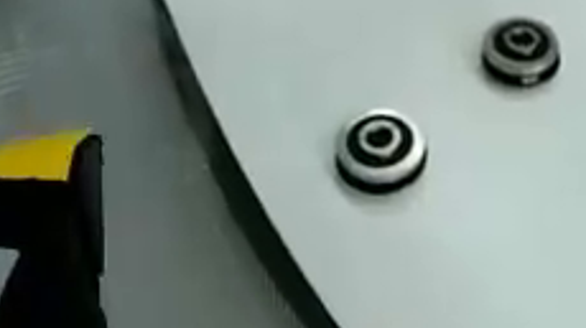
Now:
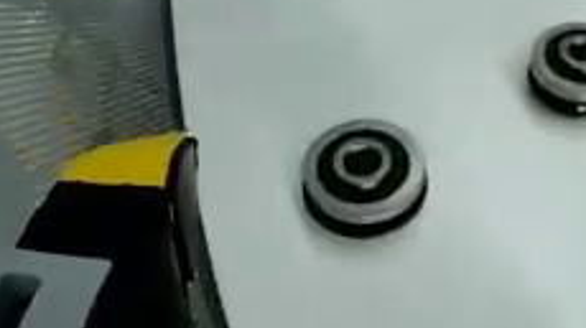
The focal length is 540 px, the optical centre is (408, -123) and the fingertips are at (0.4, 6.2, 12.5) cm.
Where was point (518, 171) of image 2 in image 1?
[489, 133]
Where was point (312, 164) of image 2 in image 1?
[342, 140]
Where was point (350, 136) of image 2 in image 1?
[369, 119]
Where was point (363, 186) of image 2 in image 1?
[381, 155]
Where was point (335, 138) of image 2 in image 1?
[358, 121]
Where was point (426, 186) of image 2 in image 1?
[426, 151]
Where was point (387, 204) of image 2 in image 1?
[400, 167]
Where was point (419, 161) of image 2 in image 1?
[418, 133]
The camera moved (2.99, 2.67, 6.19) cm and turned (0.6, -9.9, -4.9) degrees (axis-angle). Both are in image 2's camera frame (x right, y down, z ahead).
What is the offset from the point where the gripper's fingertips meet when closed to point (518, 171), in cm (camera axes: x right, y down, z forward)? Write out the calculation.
In image 1: (489, 133)
Lens distortion: too large to triangulate
Estimated depth ≈ 17.5 cm
Right of the camera ≈ 4.1 cm
Down from the camera ≈ 10.9 cm
Offset = (right, down, depth) - fingertips = (4.1, 10.9, 17.5) - (0.4, 6.2, 12.5) = (3.7, 4.7, 5.0) cm
Between the fingers? no
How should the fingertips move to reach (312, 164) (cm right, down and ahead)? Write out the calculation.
In image 1: (342, 140)
Lens distortion: significant, but it mostly cancels in the depth
With the camera's turn undone = (342, 140) rotated by (-0.6, 9.9, 4.9) degrees = (413, 142)
Disparity in x = 413 - 312 = 101 px
Pixels from centre = 413 - 408 = 5 px
Depth = (focal length × move right - pixels from centre × move ahead) / disparity = (540 × 2.99 - 5 × 6.19) / 101 = (1614.6 - 30.95) / 101 = 1583.65 / 101 = 15.7 cm
Right of the camera ≈ -3.1 cm
Down from the camera ≈ 9.5 cm
Offset = (right, down, depth) - fingertips = (-3.1, 9.5, 15.7) - (0.4, 6.2, 12.5) = (-3.5, 3.3, 3.2) cm
Between the fingers? no
